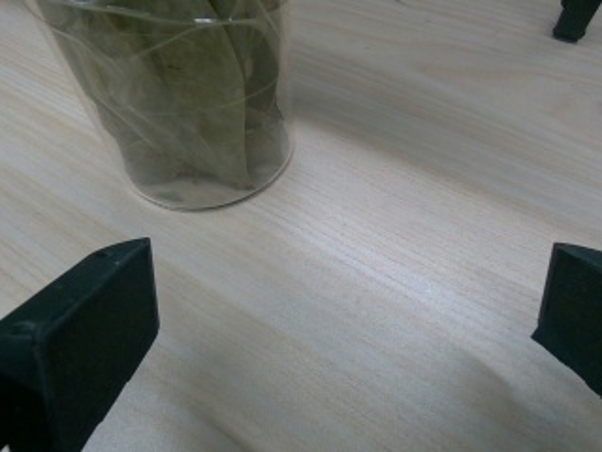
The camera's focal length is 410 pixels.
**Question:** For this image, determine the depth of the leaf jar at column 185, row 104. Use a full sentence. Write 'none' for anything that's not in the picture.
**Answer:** The distance from the camera to the leaf jar at column 185, row 104 comes out to 0.106 m.

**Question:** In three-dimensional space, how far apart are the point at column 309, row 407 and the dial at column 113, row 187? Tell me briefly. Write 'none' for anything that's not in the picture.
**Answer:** none

